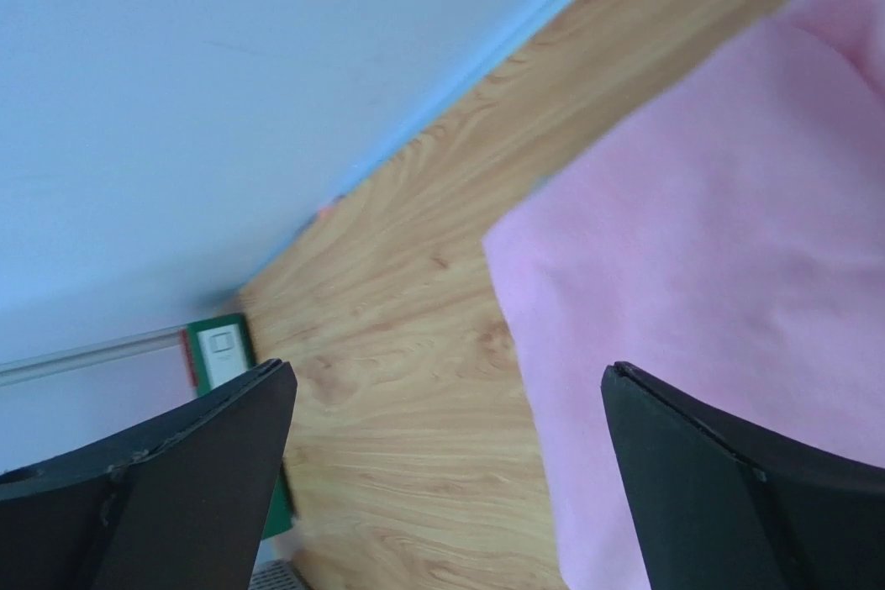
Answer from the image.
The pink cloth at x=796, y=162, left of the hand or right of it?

right

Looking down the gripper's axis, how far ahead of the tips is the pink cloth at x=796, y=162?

approx. 7.5 cm

